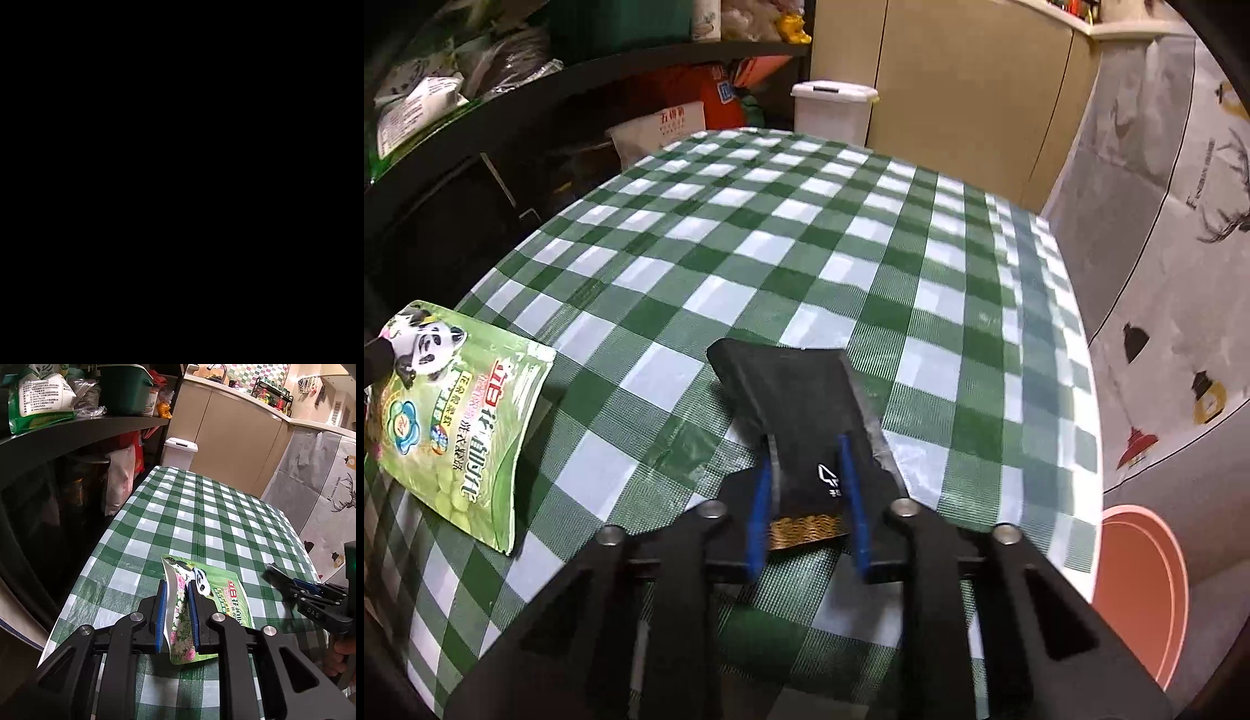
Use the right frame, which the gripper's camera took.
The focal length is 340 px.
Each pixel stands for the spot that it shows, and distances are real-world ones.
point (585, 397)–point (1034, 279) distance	0.325 meters
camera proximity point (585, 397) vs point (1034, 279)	point (585, 397)
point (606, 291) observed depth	0.186 meters
